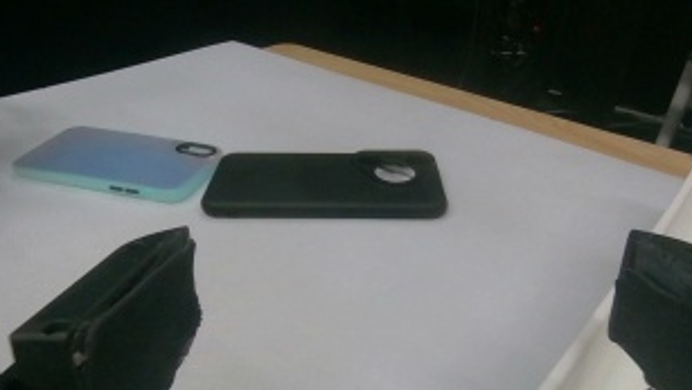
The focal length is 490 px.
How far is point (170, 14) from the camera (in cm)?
116.1
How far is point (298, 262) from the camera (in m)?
0.288
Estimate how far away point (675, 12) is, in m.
1.463
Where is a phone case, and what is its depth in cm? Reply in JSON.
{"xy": [368, 183], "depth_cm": 33.9}
